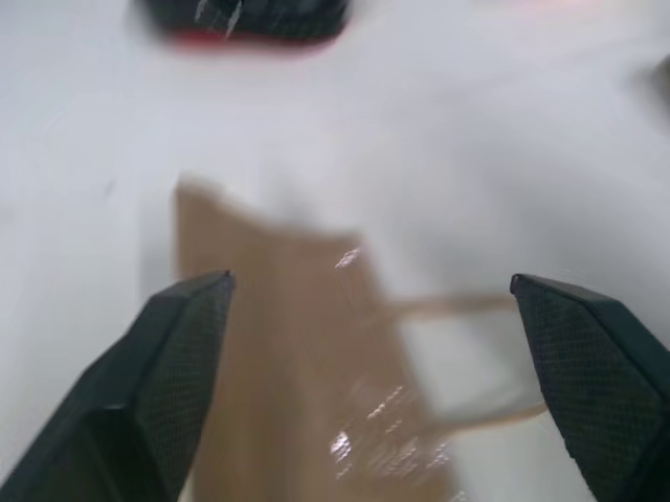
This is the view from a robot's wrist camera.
the surface at (640, 342) distance from lens = 6.5 centimeters
estimated depth of the surface at (571, 379) = 7.8 centimeters
larger camera distance the surface at (541, 345) or the surface at (177, 332) = the surface at (541, 345)
